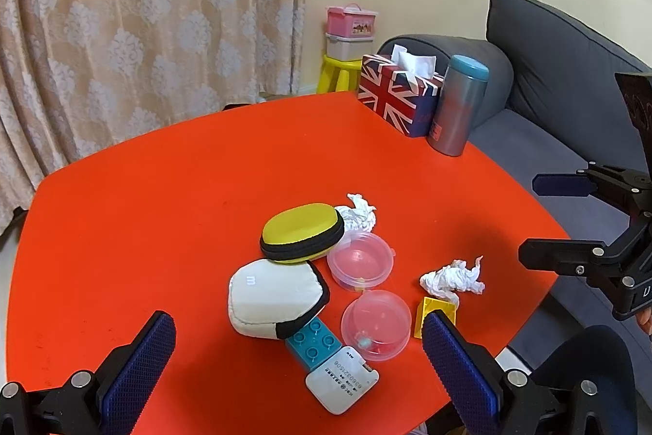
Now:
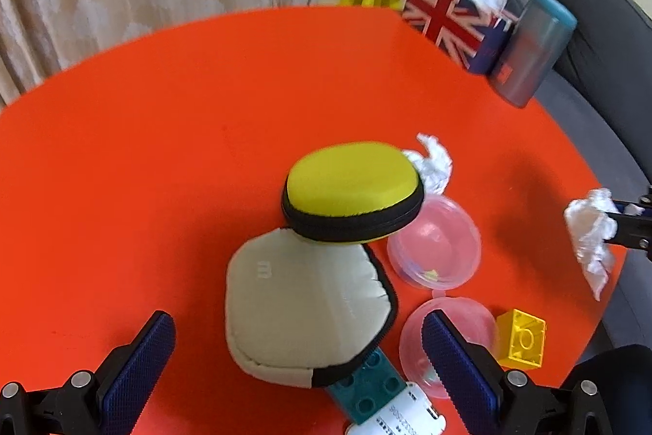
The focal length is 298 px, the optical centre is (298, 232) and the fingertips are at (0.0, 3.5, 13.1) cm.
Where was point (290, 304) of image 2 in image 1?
[265, 295]
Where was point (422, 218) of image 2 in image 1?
[353, 247]
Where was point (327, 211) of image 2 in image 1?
[281, 241]
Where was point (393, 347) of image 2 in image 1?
[333, 322]
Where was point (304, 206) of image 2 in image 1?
[269, 240]
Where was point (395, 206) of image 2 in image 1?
[321, 236]
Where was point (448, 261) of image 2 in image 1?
[371, 271]
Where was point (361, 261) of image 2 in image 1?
[308, 272]
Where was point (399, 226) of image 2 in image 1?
[325, 247]
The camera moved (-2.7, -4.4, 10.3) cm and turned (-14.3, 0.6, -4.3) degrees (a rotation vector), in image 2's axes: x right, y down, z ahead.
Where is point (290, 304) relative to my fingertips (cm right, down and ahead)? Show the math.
In image 1: (265, 295)
Lens distortion: small
Corrected for the turn = (265, 295) rotated by (14.3, -0.6, 4.3) degrees = (261, 217)
Shift in y = 217 - 304 = -87 px
Pixels from centre = 217 - 232 = -15 px
Depth = (focal length × move down - pixels from centre × move ahead) / shift = (298 × (-4.4) - (-15) × 10.3) / (-87) = (-1311.2 - (-154.5)) / (-87) = -1156.7 / (-87) = 13.3 cm
Right of the camera = (x - centre x) × depth / focal length = (290 - 298) × 13.3 / 298 = -0.4 cm
Down from the camera = (y - centre y) × depth / focal length = (304 - 232) × 13.3 / 298 = 3.2 cm
From the fingertips = (right, down, depth) - fingertips = (-0.4, 3.2, 13.3) - (0.0, 3.5, 13.1) = (-0.4, -0.3, 0.2) cm
Between the fingers? yes
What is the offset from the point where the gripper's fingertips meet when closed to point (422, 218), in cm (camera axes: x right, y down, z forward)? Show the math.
In image 1: (353, 247)
Lens distortion: too large to triangulate
Depth by eye ≈ 17.4 cm
Right of the camera ≈ 7.7 cm
Down from the camera ≈ -0.9 cm
From the fingertips = (right, down, depth) - fingertips = (7.7, -0.9, 17.4) - (0.0, 3.5, 13.1) = (7.7, -4.4, 4.3) cm
Between the fingers? no
